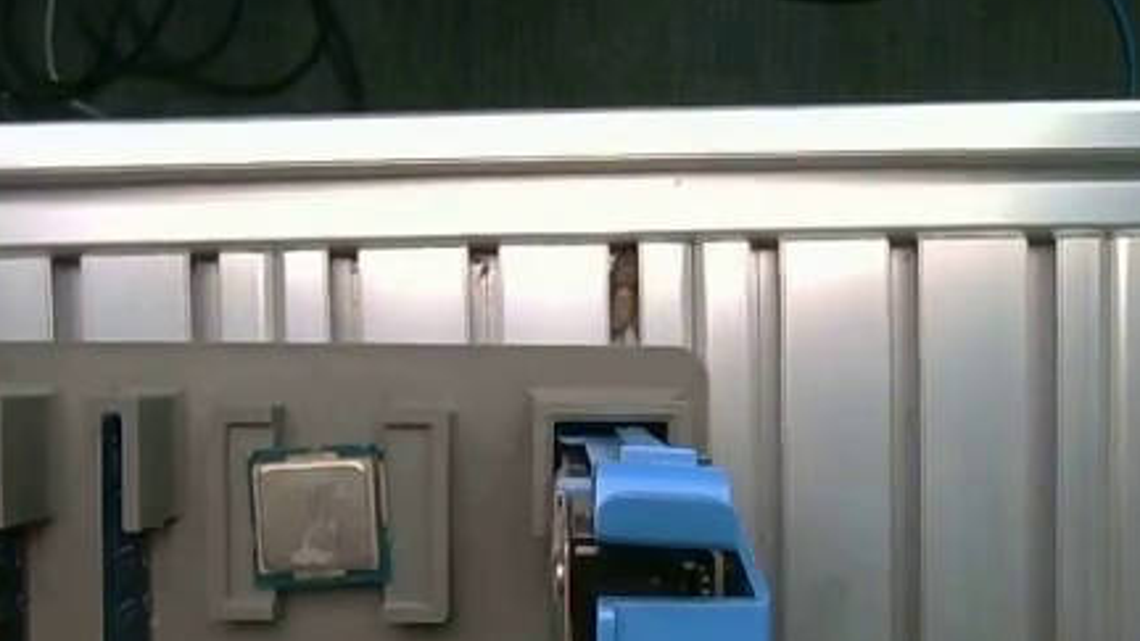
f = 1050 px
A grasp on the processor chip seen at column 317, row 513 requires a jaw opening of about 3.4cm.
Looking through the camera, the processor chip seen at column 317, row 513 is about 27.9cm away.
